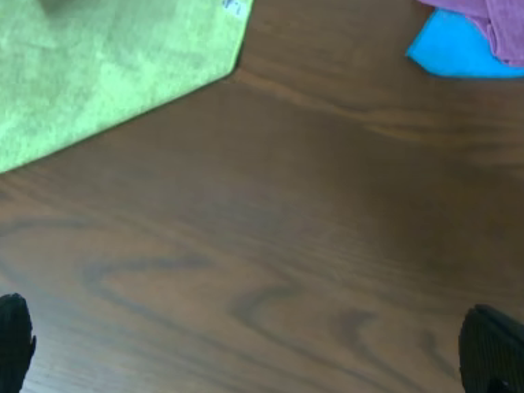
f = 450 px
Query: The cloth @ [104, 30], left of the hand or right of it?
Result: left
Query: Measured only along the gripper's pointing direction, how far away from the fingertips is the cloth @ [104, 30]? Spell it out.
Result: forty-two centimetres
